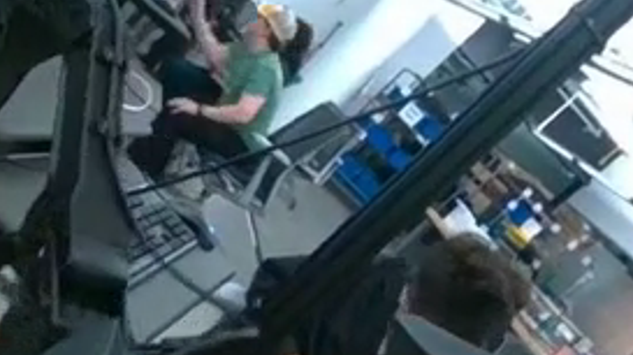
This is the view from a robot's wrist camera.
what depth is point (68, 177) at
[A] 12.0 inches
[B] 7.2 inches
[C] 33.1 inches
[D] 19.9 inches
D
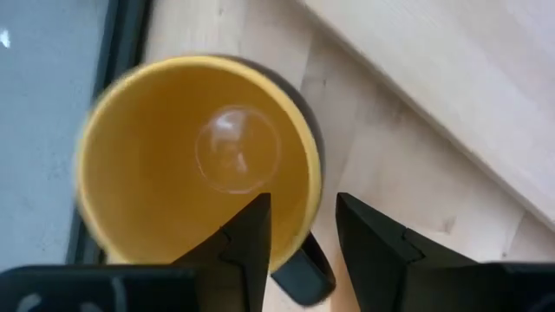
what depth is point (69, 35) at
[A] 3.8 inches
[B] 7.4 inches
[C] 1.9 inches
B
